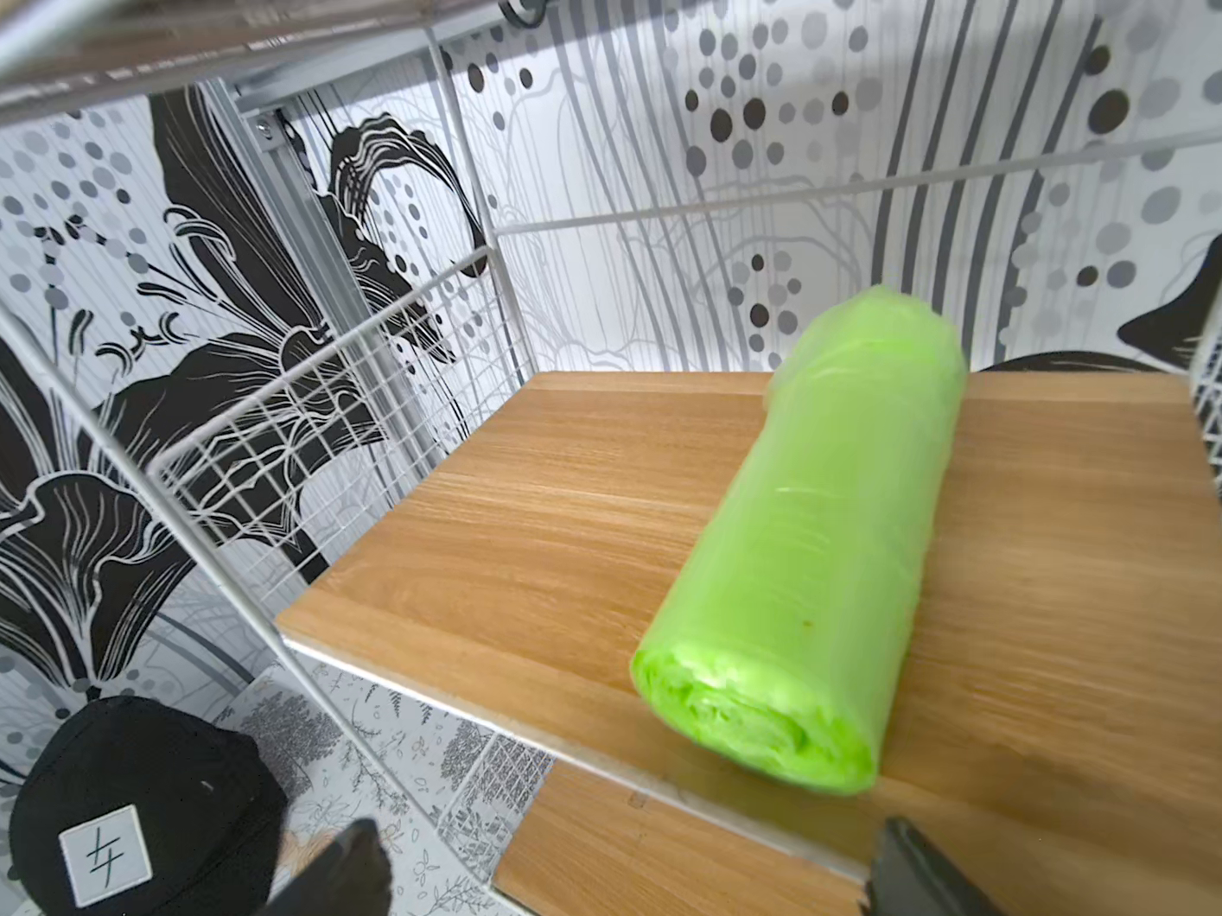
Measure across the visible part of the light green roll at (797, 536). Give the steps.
Real size ≈ 13.6 cm
Opposite edges: (743, 764), (855, 296)
Apparent size = √((855 − 743)² + (764 − 296)²) = 481 px
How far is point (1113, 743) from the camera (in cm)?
12.3
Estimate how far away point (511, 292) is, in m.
0.500
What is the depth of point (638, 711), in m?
0.159
